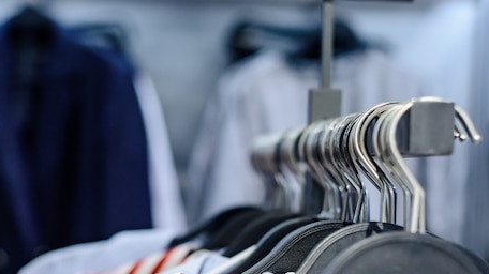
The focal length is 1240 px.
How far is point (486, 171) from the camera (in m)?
2.51
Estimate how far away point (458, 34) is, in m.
2.67
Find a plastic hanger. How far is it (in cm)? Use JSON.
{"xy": [349, 231], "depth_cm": 109.4}
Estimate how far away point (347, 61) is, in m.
2.34
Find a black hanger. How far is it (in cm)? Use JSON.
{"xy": [266, 259], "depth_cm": 114.6}
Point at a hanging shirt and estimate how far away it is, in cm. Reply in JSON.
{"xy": [285, 109], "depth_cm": 233.5}
